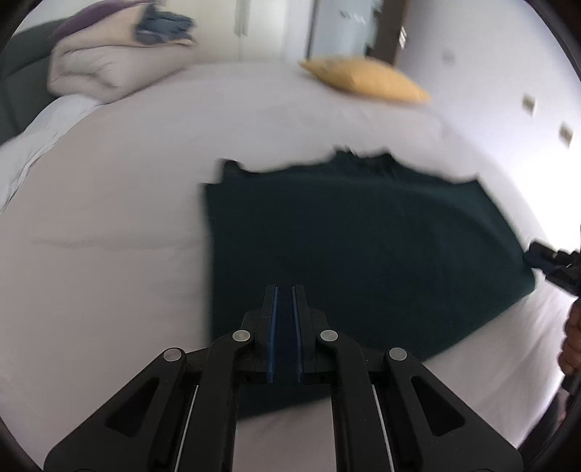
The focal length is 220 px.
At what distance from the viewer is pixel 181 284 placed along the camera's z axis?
7.61 inches

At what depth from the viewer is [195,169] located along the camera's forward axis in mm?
302

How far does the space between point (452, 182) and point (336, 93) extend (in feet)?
1.72

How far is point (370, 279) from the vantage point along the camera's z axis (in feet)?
0.61

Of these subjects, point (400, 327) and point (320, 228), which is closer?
point (400, 327)

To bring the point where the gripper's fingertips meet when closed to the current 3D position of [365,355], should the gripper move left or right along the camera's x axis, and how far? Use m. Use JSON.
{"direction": "right", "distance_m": 0.030}

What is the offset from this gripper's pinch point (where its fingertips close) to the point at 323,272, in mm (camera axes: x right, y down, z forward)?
(32, -5, 55)

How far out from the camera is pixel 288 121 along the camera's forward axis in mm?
428

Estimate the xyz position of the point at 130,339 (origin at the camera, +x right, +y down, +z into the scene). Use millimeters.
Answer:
(-138, 92, 150)

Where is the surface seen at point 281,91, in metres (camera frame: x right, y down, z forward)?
(-0.010, -0.446, 0.588)

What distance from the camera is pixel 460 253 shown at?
0.691 feet

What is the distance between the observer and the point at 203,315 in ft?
0.58

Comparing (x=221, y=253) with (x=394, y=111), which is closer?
(x=221, y=253)

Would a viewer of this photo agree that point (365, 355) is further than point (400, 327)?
No

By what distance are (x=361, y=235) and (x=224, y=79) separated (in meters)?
0.82

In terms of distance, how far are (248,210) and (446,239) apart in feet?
0.77

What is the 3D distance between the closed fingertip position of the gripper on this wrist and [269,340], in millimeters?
51

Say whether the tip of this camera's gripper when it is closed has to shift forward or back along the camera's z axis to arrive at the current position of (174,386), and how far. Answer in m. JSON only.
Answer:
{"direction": "back", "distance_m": 0.080}

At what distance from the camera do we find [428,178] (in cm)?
31.2

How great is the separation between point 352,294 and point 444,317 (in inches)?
3.86

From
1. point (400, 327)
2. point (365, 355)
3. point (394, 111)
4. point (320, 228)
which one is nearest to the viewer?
point (365, 355)

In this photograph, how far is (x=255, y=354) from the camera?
0.07 m

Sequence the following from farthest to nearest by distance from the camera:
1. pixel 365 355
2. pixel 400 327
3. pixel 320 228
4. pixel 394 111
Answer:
1. pixel 394 111
2. pixel 320 228
3. pixel 400 327
4. pixel 365 355

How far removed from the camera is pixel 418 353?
14.3 cm

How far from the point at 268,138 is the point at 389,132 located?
300 mm

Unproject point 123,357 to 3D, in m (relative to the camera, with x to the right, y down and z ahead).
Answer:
(-0.142, 0.106, 0.138)

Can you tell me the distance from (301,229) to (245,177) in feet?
0.33
